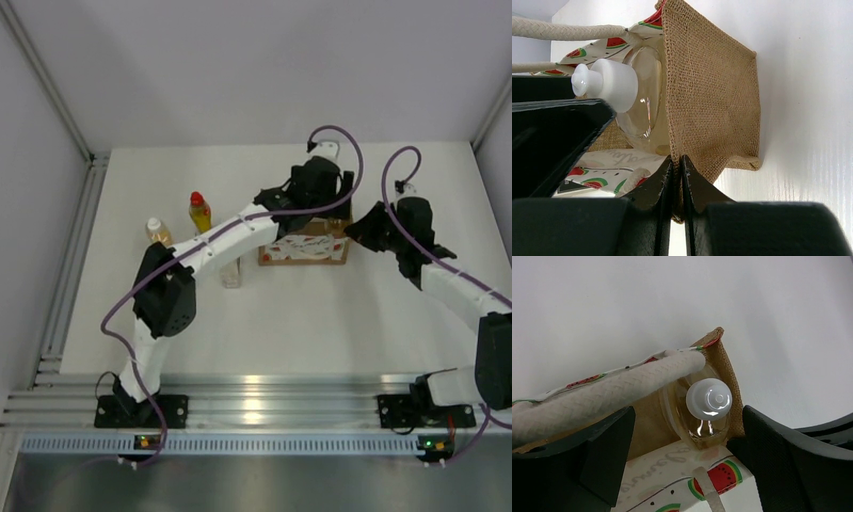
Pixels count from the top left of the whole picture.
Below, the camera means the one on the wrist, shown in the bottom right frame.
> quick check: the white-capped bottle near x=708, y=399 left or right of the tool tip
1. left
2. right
2
